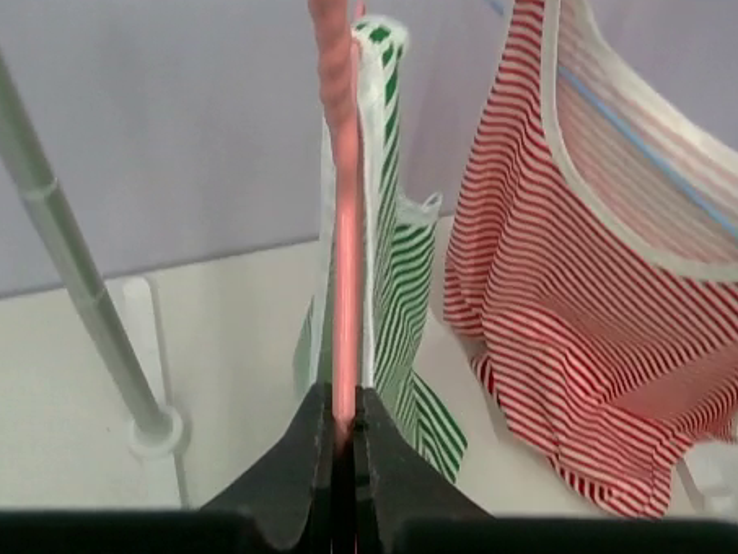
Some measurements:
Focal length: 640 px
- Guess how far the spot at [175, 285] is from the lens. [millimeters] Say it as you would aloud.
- Seven hundred nineteen millimetres.
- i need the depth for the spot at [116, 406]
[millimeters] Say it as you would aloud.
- Six hundred thirty millimetres.
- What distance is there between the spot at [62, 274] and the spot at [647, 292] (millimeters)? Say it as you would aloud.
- Four hundred eight millimetres.
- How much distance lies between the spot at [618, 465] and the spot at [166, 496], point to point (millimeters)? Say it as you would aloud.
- Four hundred fourteen millimetres.
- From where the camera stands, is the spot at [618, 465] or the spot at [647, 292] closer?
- The spot at [647, 292].
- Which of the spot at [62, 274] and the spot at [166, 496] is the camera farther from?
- The spot at [166, 496].
